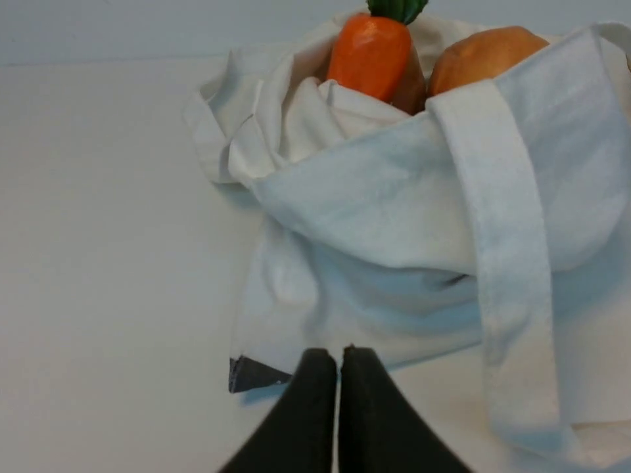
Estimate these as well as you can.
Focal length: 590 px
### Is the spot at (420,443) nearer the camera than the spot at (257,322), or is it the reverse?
the spot at (420,443)

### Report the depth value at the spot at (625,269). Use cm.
32.5 cm

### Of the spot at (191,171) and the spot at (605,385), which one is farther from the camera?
the spot at (191,171)

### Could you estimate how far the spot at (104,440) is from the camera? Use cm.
25.6 cm

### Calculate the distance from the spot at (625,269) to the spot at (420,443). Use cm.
29.1 cm

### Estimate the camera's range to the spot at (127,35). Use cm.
57.8 cm

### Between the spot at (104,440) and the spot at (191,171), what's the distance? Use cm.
20.8 cm

